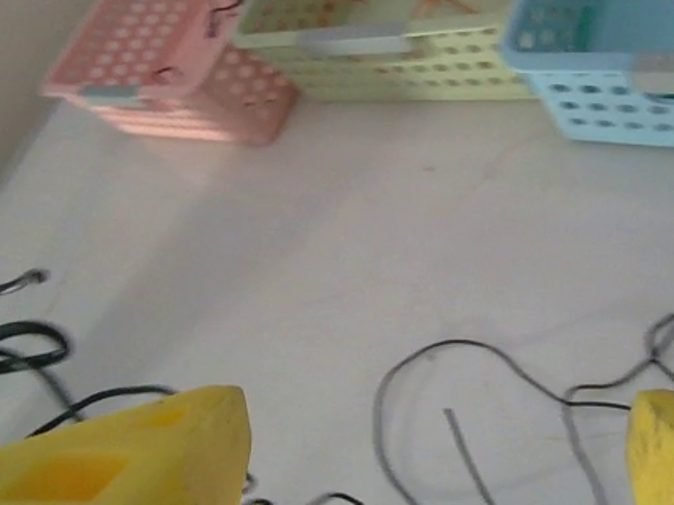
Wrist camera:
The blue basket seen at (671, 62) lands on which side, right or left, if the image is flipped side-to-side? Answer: left
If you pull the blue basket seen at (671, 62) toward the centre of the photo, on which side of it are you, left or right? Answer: left
